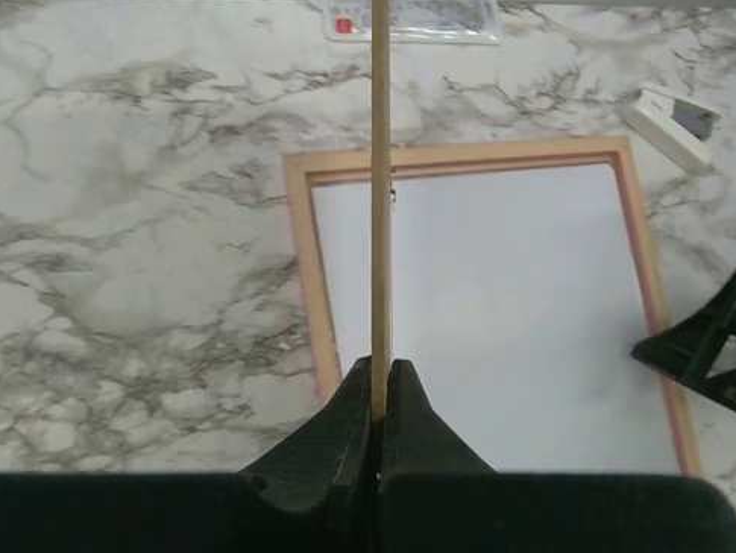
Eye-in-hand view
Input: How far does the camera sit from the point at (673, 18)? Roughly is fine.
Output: Depth: 0.64 m.
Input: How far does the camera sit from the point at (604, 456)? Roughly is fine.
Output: Depth: 0.52 m.
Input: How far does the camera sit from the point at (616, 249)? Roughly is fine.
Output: Depth: 0.57 m.
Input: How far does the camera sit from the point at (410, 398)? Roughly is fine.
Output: Depth: 0.11 m.
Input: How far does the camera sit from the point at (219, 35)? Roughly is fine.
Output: Depth: 0.52 m.
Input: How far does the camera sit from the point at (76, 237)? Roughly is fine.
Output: Depth: 0.47 m.
